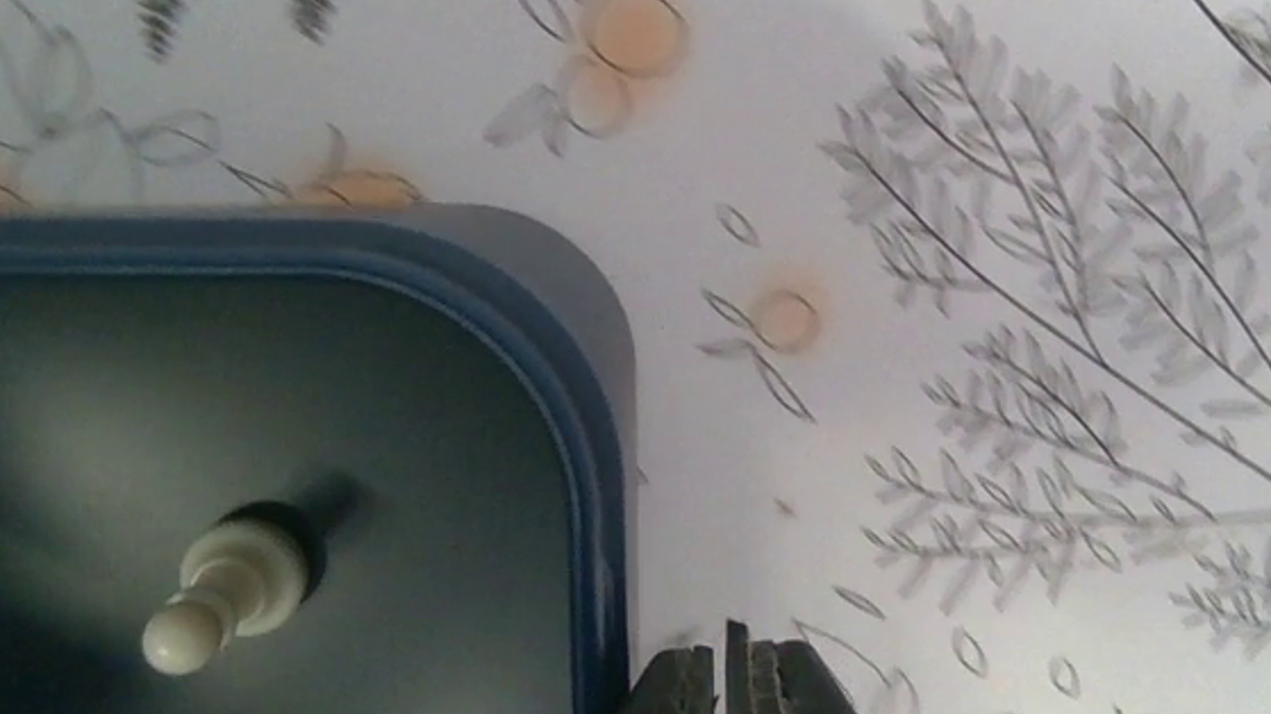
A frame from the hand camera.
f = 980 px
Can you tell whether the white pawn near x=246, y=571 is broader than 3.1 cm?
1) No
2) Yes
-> 1) No
